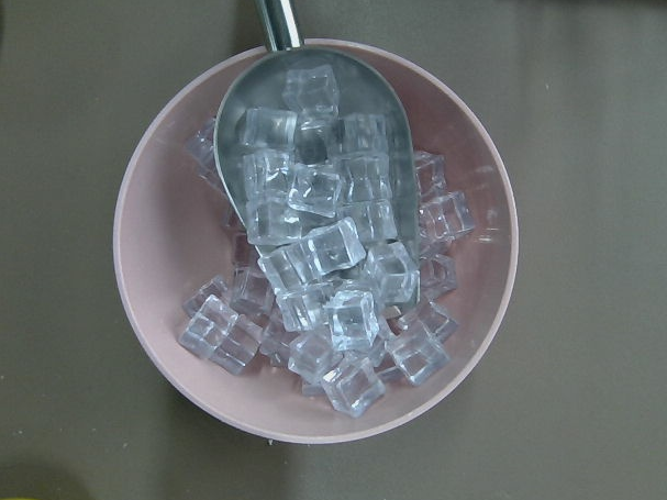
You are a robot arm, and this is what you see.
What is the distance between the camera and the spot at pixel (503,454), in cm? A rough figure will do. About 33 cm from the camera.
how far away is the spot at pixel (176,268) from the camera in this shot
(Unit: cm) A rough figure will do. Close to 30 cm.
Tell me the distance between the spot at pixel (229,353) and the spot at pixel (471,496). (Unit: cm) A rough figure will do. About 19 cm, straight-line.
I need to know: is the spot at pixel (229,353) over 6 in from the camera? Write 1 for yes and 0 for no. 1
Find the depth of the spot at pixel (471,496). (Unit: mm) It's roughly 334 mm from the lens.
